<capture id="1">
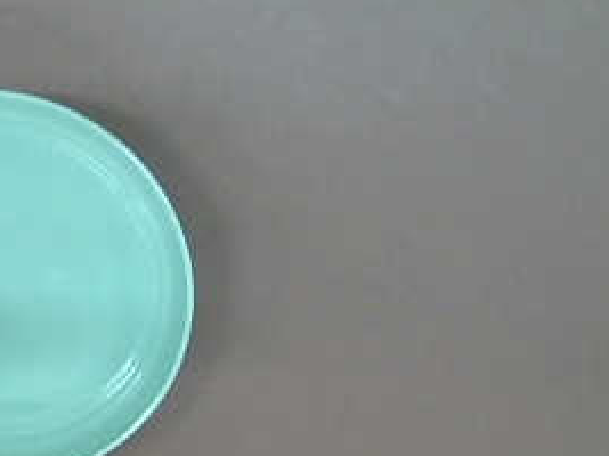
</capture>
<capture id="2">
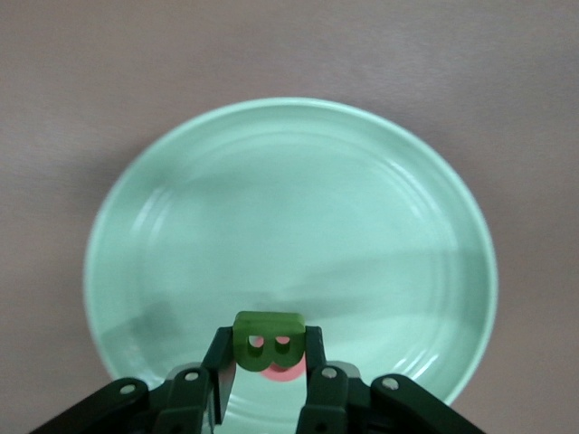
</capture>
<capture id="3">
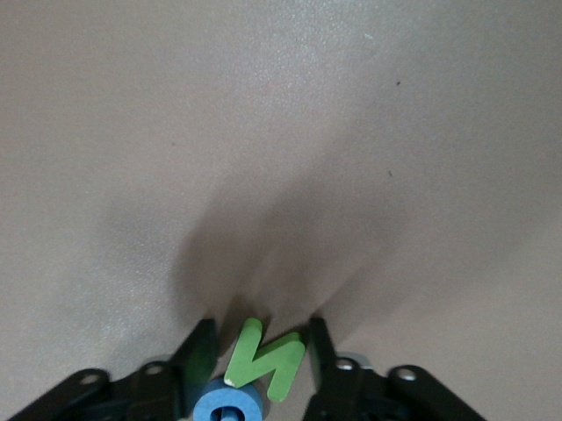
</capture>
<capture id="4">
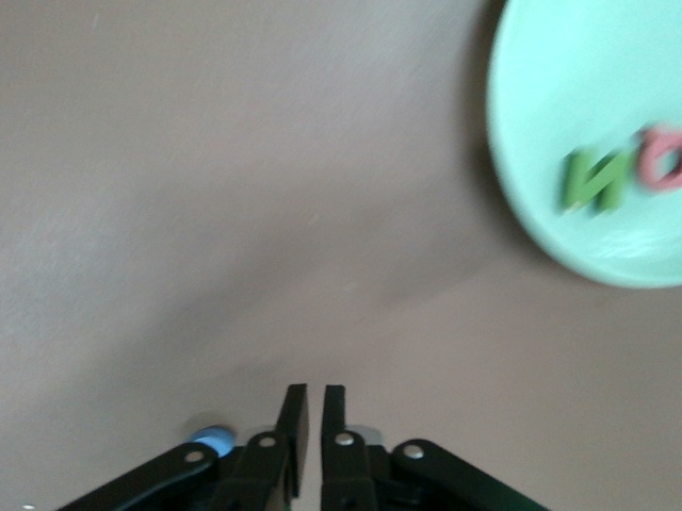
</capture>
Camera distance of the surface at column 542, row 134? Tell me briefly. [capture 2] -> Around 17.0 centimetres.
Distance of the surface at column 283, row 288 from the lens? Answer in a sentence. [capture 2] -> It's roughly 19.1 centimetres from the lens.
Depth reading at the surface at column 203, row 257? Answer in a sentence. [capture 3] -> It's roughly 14.8 centimetres from the lens.
